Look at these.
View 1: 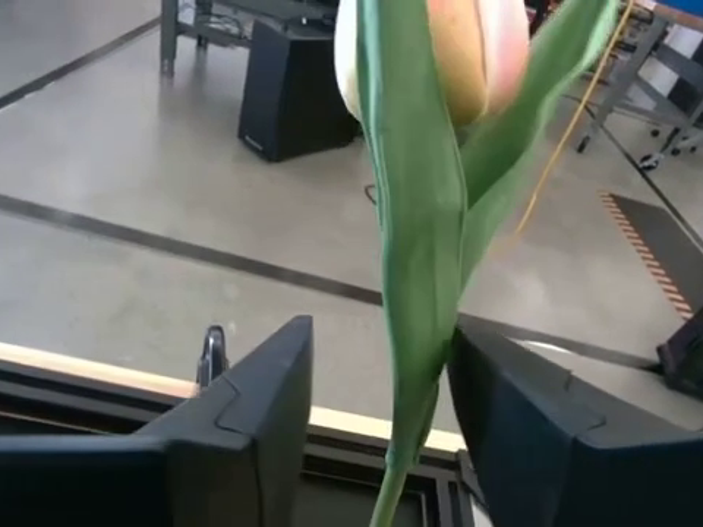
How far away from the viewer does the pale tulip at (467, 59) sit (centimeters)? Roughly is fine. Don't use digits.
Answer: eight centimetres
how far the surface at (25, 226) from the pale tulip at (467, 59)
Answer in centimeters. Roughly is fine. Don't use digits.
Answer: one hundred seventy-three centimetres
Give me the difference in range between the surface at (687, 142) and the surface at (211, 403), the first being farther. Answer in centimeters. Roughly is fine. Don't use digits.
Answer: three hundred eighty-two centimetres
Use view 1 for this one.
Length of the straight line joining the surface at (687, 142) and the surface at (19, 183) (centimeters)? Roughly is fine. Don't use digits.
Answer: four hundred fifty-six centimetres
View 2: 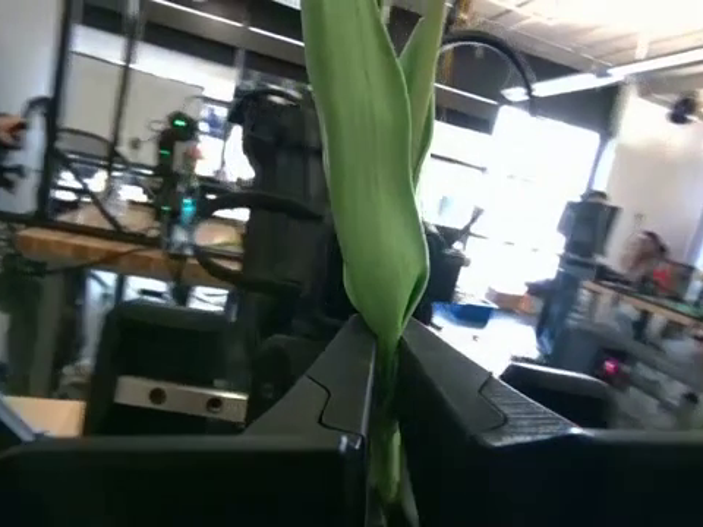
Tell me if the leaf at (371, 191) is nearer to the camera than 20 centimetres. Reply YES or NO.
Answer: YES
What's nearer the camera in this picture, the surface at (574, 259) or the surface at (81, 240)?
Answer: the surface at (81, 240)
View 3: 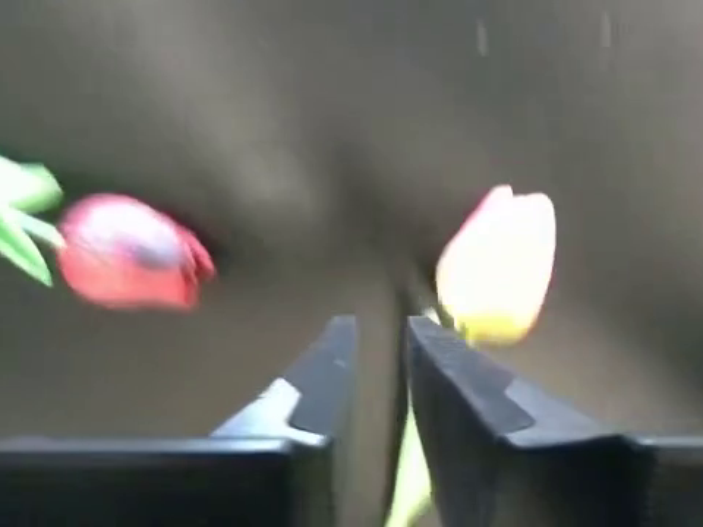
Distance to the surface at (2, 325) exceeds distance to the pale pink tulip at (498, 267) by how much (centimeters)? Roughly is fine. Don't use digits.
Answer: three centimetres
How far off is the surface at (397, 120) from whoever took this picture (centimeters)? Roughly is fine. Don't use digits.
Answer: seventeen centimetres
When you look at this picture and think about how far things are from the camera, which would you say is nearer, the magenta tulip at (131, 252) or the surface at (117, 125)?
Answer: the magenta tulip at (131, 252)
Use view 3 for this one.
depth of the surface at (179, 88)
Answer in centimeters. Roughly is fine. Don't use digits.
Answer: seventeen centimetres
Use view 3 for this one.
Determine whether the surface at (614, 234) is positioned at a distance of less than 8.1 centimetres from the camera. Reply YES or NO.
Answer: NO
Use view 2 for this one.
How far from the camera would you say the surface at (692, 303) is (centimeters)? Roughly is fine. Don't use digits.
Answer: three hundred ten centimetres
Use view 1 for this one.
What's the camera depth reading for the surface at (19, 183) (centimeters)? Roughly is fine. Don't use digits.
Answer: one hundred sixty centimetres
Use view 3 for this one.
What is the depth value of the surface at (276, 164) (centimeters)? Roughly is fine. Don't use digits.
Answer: seventeen centimetres
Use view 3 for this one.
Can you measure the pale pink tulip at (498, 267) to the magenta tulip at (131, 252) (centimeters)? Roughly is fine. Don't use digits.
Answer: eleven centimetres
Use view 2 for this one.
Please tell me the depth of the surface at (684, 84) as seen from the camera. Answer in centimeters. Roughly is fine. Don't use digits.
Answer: four hundred fifty-six centimetres
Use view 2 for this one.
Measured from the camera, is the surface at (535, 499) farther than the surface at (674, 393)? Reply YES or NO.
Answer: NO
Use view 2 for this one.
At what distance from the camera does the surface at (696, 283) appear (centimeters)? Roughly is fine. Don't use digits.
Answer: three hundred fourteen centimetres
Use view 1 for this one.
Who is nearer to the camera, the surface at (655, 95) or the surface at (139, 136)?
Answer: the surface at (139, 136)
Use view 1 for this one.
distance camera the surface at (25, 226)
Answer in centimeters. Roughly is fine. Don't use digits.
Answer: one hundred forty-six centimetres
